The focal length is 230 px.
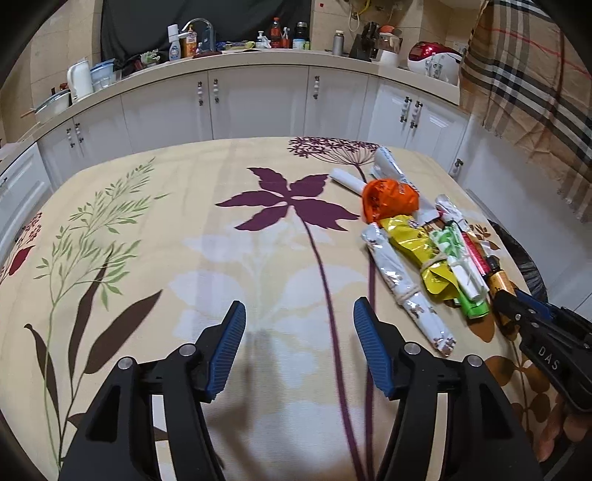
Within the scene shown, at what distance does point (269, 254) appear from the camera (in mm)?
176

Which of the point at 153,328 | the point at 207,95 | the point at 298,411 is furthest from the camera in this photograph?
the point at 207,95

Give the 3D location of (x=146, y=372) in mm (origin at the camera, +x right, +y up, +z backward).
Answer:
(-59, -48, -63)

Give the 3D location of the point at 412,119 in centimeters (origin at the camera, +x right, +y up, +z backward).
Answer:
(44.0, 50.1, -69.6)

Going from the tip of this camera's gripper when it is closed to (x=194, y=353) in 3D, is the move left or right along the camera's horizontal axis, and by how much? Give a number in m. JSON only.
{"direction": "left", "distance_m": 0.038}

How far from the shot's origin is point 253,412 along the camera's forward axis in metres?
0.099

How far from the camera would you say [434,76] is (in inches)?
24.47

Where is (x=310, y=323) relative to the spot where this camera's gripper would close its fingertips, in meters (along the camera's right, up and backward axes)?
(0.007, -0.014, -0.010)

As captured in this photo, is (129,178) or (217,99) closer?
(129,178)

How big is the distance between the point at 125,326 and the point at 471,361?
0.655ft

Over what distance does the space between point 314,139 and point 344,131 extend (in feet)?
2.763

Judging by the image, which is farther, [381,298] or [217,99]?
[217,99]

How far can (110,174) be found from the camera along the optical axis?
27.1cm

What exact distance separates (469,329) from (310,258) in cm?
14.5

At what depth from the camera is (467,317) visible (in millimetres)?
142

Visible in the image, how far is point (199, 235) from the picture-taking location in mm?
184

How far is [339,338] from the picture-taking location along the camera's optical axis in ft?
0.441

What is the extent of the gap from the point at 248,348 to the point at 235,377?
0.81 inches

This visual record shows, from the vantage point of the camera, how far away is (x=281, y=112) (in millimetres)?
909

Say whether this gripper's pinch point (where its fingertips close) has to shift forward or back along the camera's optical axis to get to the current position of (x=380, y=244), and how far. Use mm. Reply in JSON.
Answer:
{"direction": "forward", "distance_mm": 33}

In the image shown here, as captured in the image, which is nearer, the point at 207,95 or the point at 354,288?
the point at 354,288

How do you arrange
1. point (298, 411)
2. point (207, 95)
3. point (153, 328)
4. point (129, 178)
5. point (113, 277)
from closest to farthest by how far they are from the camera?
point (298, 411) → point (153, 328) → point (113, 277) → point (129, 178) → point (207, 95)

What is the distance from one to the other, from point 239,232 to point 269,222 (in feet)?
0.092

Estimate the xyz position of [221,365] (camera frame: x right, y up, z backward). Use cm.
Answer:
(-3.0, -4.4, -7.4)

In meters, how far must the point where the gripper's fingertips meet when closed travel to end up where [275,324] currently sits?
0.022

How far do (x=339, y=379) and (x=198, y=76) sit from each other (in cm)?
107.9

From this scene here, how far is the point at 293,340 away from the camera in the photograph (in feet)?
0.434
